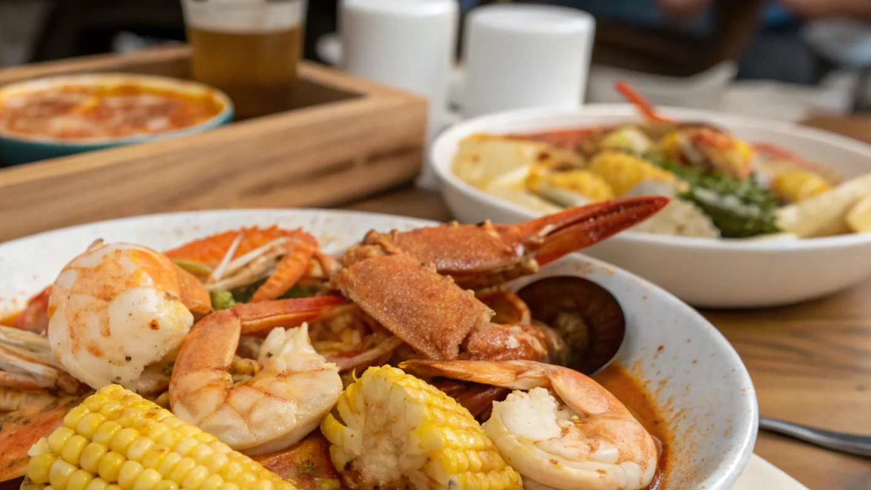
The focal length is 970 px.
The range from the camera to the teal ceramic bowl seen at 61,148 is 17.1 in.
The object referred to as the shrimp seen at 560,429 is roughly 3.0 in long.
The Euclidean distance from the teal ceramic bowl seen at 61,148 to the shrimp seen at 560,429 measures 10.6 in.
